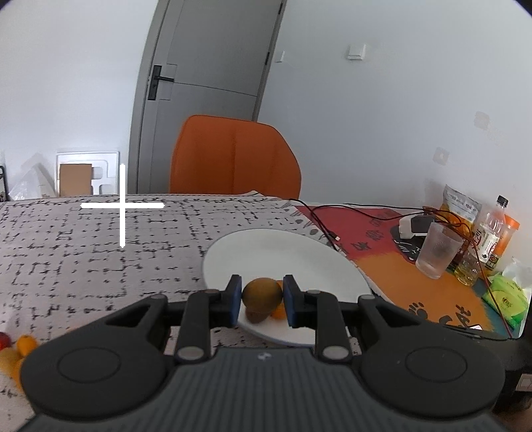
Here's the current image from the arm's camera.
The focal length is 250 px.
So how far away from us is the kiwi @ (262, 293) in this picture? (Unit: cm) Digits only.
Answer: 13
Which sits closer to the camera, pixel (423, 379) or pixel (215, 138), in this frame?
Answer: pixel (423, 379)
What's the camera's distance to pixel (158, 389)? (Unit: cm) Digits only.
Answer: 4
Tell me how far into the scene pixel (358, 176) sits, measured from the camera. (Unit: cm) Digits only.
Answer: 100
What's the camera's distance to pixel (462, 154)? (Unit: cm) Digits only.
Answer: 59
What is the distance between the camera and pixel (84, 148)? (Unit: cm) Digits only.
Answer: 124
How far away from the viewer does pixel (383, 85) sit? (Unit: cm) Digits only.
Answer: 82
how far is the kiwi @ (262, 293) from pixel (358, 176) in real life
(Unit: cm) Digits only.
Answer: 98
